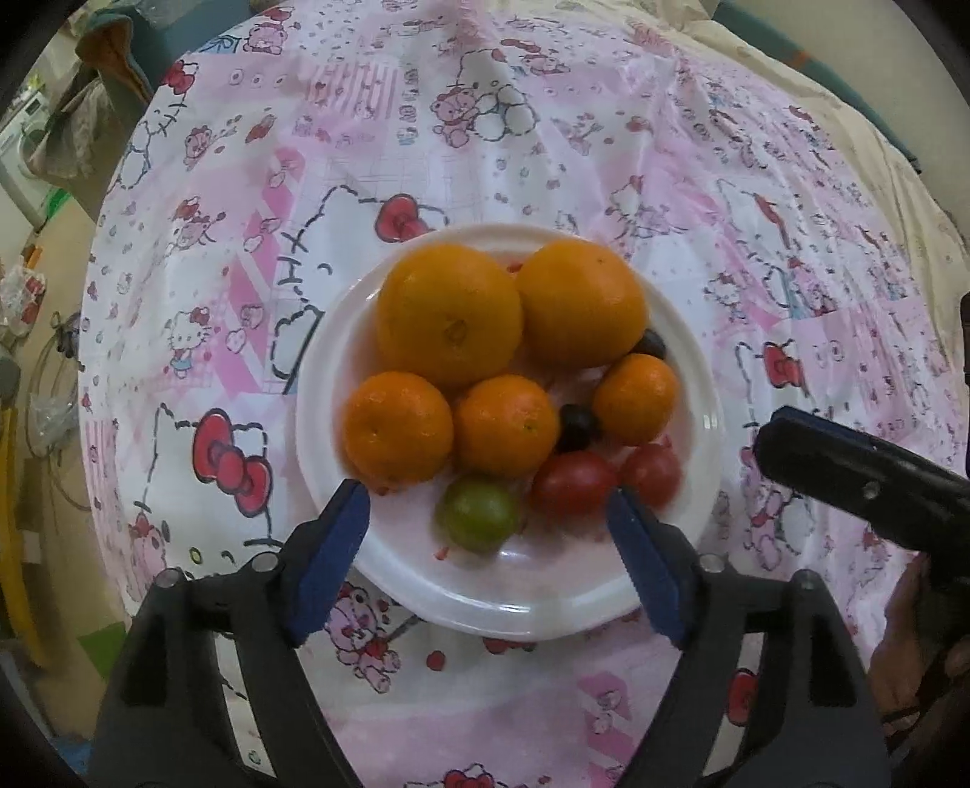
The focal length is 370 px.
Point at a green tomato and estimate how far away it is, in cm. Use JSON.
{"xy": [479, 513], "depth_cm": 13.7}
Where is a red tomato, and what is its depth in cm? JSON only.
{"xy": [652, 469], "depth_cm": 14.9}
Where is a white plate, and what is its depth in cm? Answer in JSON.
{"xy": [547, 584], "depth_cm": 13.9}
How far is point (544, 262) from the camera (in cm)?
15.6
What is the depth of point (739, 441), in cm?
17.5
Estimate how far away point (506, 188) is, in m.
0.21
